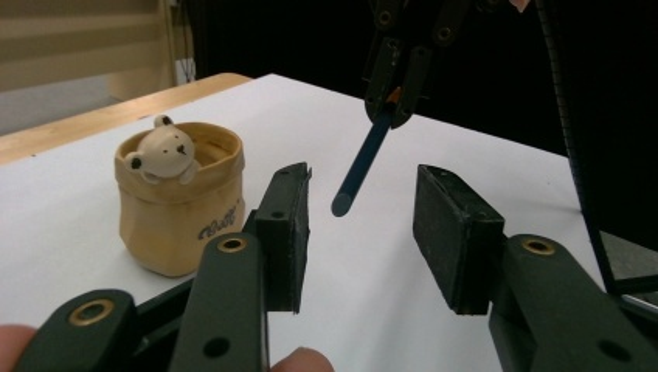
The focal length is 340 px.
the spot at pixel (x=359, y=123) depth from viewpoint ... 47.9cm
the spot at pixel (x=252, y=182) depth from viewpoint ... 32.9cm
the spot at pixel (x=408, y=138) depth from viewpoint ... 45.9cm
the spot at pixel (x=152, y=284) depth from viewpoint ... 21.6cm
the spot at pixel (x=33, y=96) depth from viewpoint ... 191.5cm
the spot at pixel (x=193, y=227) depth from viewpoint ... 20.6cm
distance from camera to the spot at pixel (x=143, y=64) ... 167.3cm
